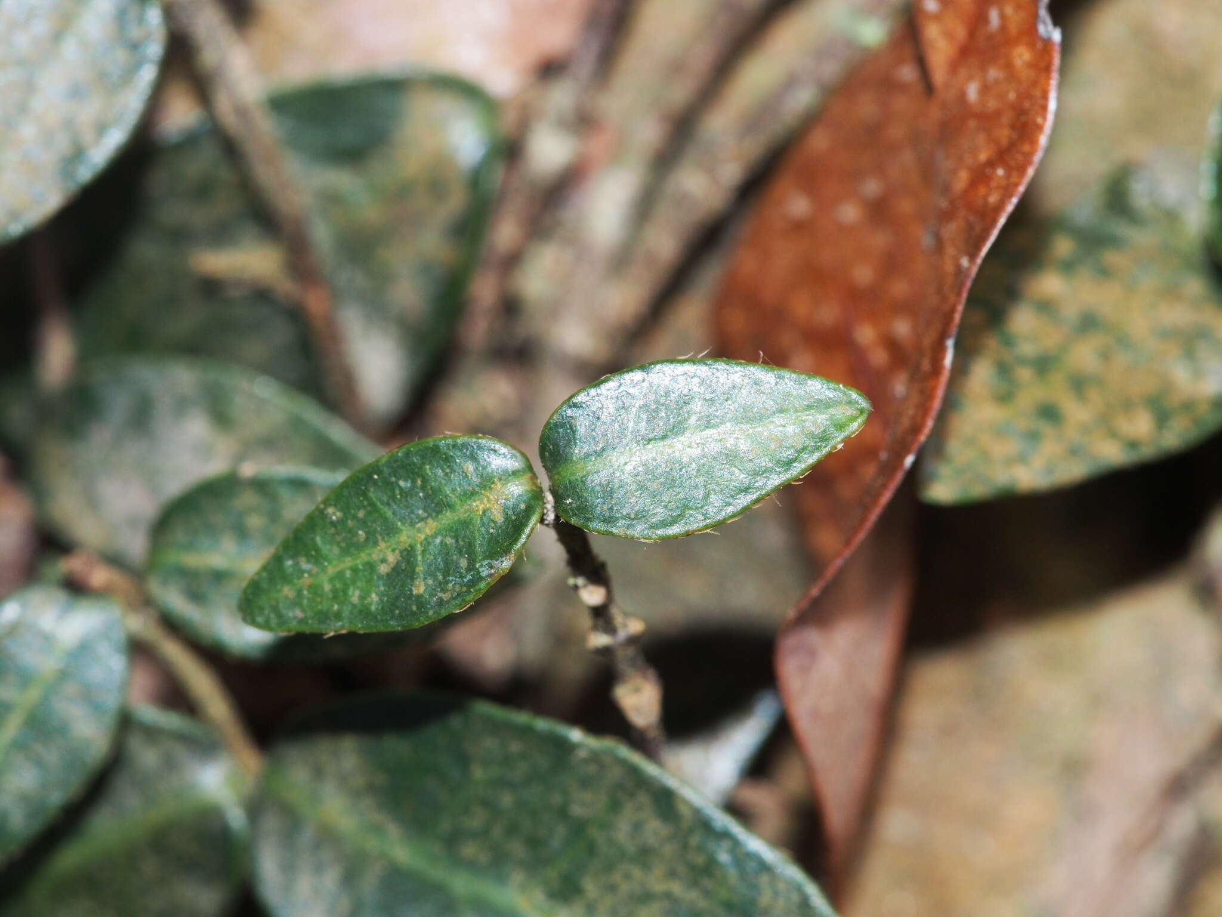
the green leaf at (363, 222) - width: 0.8 in
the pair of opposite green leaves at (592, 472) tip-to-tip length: 0.9 in
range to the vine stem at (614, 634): 2.8 in
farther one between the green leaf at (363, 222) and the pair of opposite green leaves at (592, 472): the green leaf
